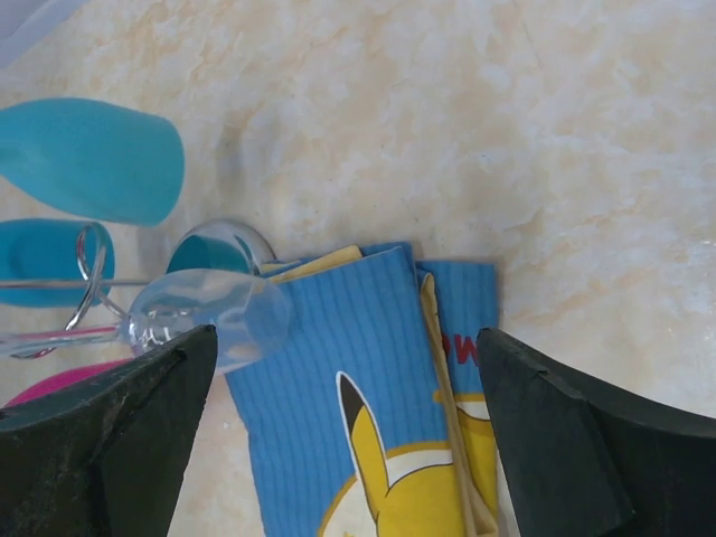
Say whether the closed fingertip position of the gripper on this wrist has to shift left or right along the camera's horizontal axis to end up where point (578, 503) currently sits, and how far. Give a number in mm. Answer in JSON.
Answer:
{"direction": "right", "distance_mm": 46}

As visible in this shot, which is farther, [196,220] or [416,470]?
[196,220]

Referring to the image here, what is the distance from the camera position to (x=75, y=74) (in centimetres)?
57.1

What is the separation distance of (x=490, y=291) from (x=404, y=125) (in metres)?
0.143

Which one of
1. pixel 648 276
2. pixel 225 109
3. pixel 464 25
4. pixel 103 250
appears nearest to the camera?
pixel 648 276

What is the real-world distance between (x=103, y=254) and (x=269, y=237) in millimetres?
148

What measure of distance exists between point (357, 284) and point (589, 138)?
7.16 inches

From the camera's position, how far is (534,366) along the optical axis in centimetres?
10.3

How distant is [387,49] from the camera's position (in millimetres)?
346

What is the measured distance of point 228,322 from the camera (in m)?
0.268

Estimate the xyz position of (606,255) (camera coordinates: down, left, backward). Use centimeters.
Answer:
(-1.0, -15.3, -26.7)

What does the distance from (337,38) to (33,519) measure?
1.267 ft

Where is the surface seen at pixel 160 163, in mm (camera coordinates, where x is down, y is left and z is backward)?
(-75, 136, -300)

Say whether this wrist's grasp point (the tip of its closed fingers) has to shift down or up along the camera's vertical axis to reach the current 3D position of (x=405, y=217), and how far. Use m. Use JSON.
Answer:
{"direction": "up", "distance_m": 0.062}

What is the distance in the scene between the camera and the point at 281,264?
1.256ft

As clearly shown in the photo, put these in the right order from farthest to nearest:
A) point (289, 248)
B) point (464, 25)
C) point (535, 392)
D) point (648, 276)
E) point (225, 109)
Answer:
1. point (225, 109)
2. point (289, 248)
3. point (464, 25)
4. point (648, 276)
5. point (535, 392)

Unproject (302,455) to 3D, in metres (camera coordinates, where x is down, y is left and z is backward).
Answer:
(0.152, 0.046, -0.361)

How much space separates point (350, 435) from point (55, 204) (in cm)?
25.9

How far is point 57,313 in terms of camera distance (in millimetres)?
576

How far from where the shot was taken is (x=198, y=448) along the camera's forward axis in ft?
1.448

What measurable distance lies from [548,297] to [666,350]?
7.0cm

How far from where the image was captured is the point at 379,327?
0.321m

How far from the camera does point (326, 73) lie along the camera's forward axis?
14.73 inches

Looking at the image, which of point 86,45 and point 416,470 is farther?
point 86,45

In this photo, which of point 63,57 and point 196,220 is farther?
point 63,57

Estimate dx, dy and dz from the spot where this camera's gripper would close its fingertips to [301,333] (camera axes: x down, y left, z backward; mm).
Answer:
(29, 41, -203)

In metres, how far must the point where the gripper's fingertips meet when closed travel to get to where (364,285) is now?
0.177
